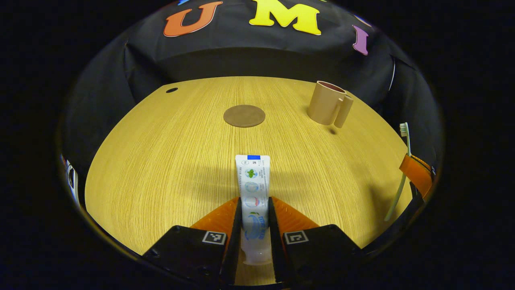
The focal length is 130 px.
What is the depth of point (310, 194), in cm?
15.9
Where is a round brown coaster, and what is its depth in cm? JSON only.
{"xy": [244, 116], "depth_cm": 26.7}
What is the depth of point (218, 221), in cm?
9.0
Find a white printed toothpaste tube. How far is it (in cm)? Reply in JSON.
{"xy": [252, 164], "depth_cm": 12.5}
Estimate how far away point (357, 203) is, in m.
0.144
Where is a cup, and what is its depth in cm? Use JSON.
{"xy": [331, 100], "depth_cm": 21.8}
